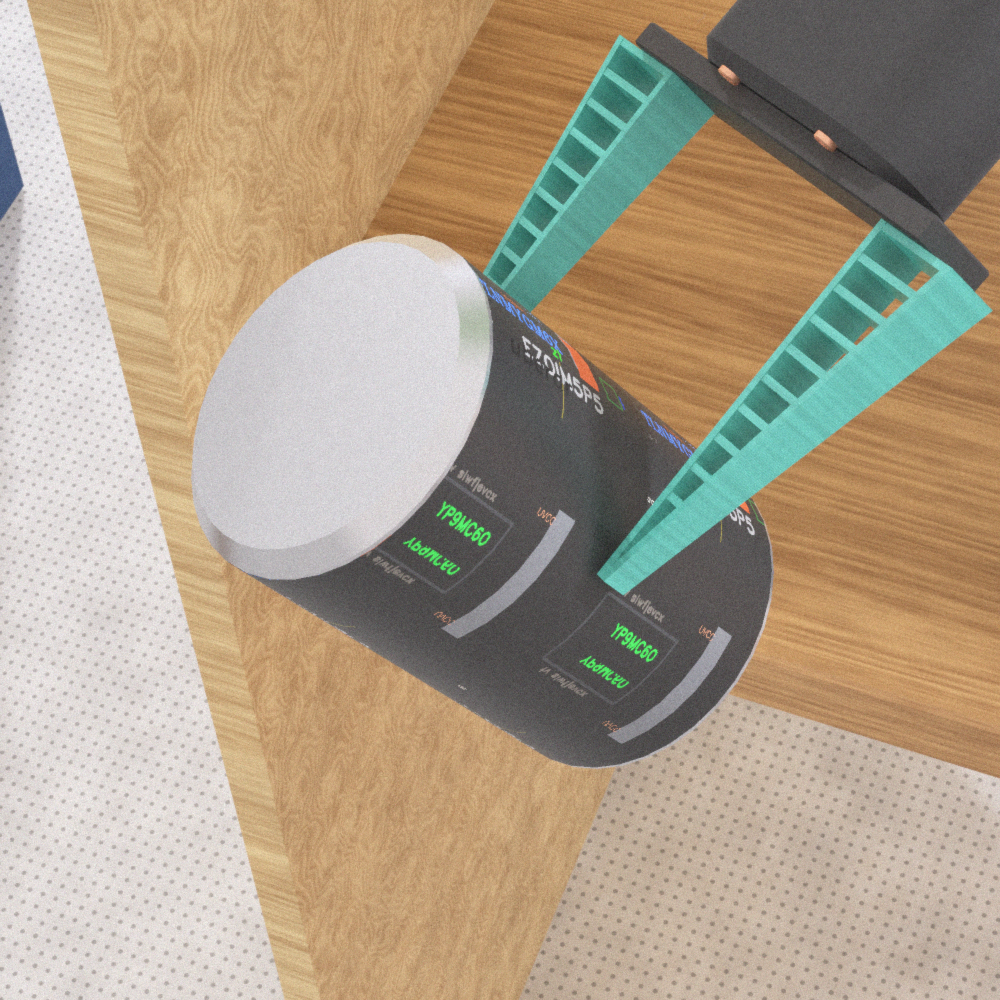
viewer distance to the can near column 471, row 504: 0.46 m
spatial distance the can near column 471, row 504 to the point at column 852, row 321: 0.08 m
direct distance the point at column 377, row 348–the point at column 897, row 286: 0.10 m
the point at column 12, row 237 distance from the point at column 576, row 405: 1.63 m
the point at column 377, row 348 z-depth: 0.47 m
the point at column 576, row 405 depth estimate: 0.48 m
